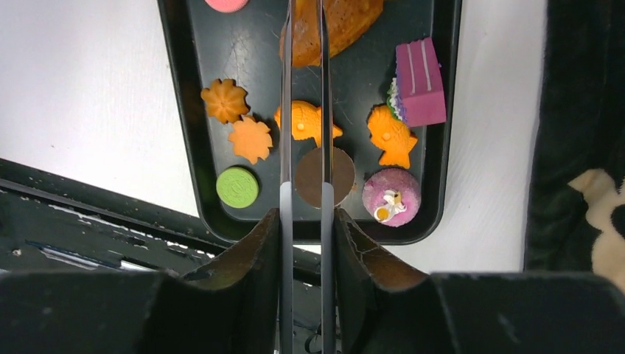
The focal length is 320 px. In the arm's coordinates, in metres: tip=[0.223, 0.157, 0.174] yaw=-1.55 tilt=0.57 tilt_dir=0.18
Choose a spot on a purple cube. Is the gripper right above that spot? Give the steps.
Purple cube: pixel (419, 81)
Spot straight below the gripper: (327, 140)
Offset right in the image ≈ 0.071 m
Offset up in the image ≈ 0.056 m
Image right, in the arm's axes = (cos(yaw), sin(yaw)) = (cos(-1.55), sin(-1.55)) = (0.021, -1.000)
Image up, in the arm's axes = (-sin(yaw), cos(yaw)) = (1.000, 0.021)
Move = offset right × image right + offset up × image up = 0.071 × (0.021, -1.000) + 0.056 × (1.000, 0.021) = (0.057, -0.070) m
Goal = tip + move = (0.223, 0.157) + (0.057, -0.070) = (0.280, 0.087) m
Length of the move = √(0.057² + (-0.070)²) = 0.090 m
Lined up (within 0.02 m)? 0.090 ≥ 0.02, so no
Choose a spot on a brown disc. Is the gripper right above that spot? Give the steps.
Brown disc: pixel (309, 166)
Spot straight below the gripper: (327, 140)
Offset right in the image ≈ -0.015 m
Offset up in the image ≈ -0.020 m
Image right, in the arm's axes = (cos(yaw), sin(yaw)) = (cos(-1.55), sin(-1.55)) = (0.021, -1.000)
Image up, in the arm's axes = (-sin(yaw), cos(yaw)) = (1.000, 0.021)
Move = offset right × image right + offset up × image up = -0.015 × (0.021, -1.000) + (-0.020) × (1.000, 0.021) = (-0.020, 0.015) m
Goal = tip + move = (0.223, 0.157) + (-0.020, 0.015) = (0.203, 0.172) m
Length of the move = √((-0.020)² + 0.015²) = 0.025 m
Lined up (within 0.02 m)? 0.025 ≥ 0.02, so no
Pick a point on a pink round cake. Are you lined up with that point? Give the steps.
Pink round cake: pixel (391, 182)
Spot straight below the gripper: (327, 140)
Offset right in the image ≈ 0.060 m
Offset up in the image ≈ -0.033 m
Image right, in the arm's axes = (cos(yaw), sin(yaw)) = (cos(-1.55), sin(-1.55)) = (0.021, -1.000)
Image up, in the arm's axes = (-sin(yaw), cos(yaw)) = (1.000, 0.021)
Move = offset right × image right + offset up × image up = 0.060 × (0.021, -1.000) + (-0.033) × (1.000, 0.021) = (-0.032, -0.061) m
Goal = tip + move = (0.223, 0.157) + (-0.032, -0.061) = (0.191, 0.096) m
Length of the move = √((-0.032)² + (-0.061)²) = 0.069 m
Lined up (within 0.02 m)? 0.069 ≥ 0.02, so no
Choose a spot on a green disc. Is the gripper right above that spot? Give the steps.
Green disc: pixel (237, 184)
Spot straight below the gripper: (327, 140)
Offset right in the image ≈ -0.091 m
Offset up in the image ≈ -0.045 m
Image right, in the arm's axes = (cos(yaw), sin(yaw)) = (cos(-1.55), sin(-1.55)) = (0.021, -1.000)
Image up, in the arm's axes = (-sin(yaw), cos(yaw)) = (1.000, 0.021)
Move = offset right × image right + offset up × image up = -0.091 × (0.021, -1.000) + (-0.045) × (1.000, 0.021) = (-0.047, 0.090) m
Goal = tip + move = (0.223, 0.157) + (-0.047, 0.090) = (0.176, 0.247) m
Length of the move = √((-0.047)² + 0.090²) = 0.102 m
Lined up (within 0.02 m)? 0.102 ≥ 0.02, so no
